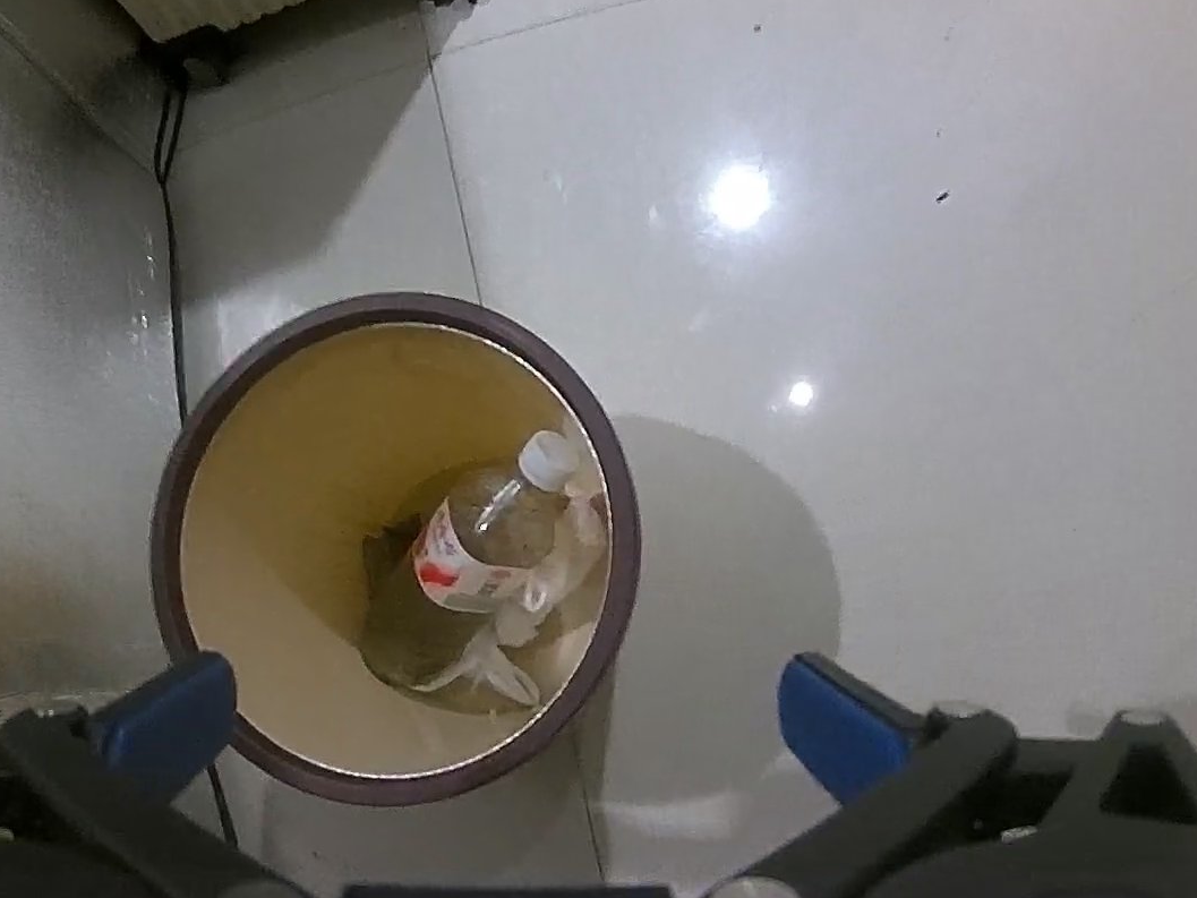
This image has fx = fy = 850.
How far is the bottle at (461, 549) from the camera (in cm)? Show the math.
Real size ≈ 6.7 cm
Edges: (428, 520), (512, 593)
Size in the image = √((512 − 428)² + (593 − 520)²) = 111 px
Distance = focal length × real size ÷ size in the image = 850 × 6.7 ÷ 111 = 51.3 cm
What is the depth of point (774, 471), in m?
0.606
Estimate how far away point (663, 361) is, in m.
0.642
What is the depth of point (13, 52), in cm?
52.3
